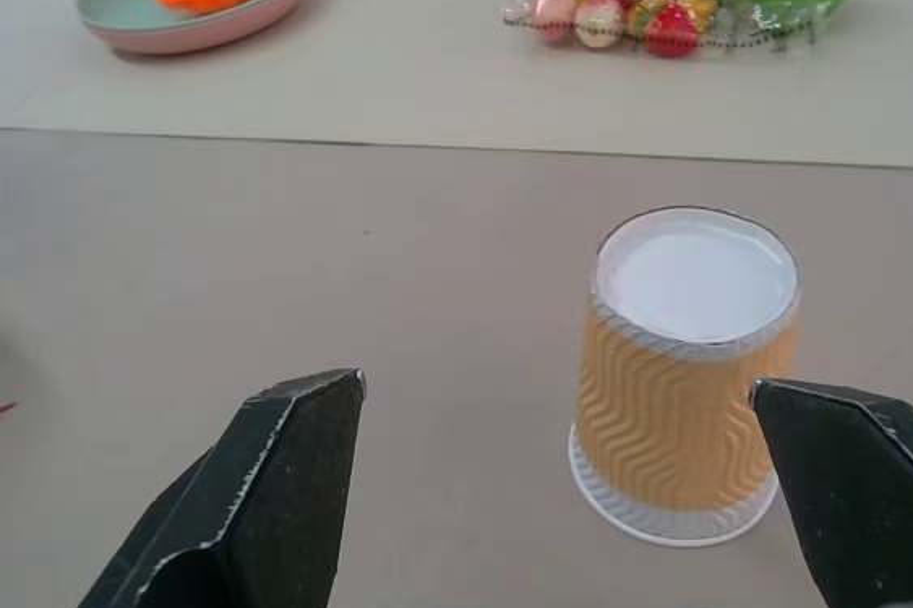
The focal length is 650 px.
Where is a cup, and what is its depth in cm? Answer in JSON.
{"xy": [688, 398], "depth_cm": 16.2}
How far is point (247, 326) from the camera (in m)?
0.292
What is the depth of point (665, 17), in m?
0.414
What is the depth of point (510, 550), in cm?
20.5
